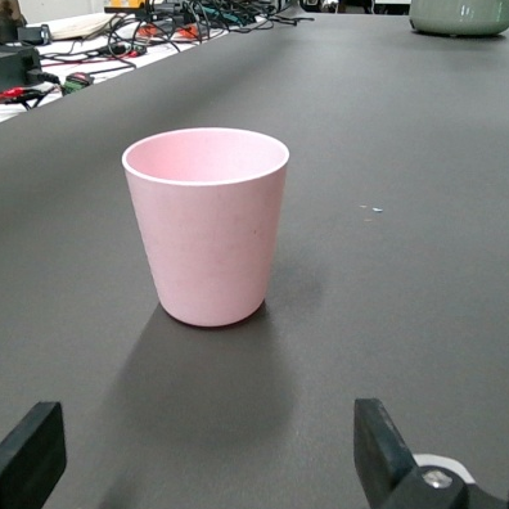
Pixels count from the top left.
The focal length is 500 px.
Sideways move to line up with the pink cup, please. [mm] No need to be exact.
left 4

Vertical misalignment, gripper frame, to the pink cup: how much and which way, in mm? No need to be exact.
up 82

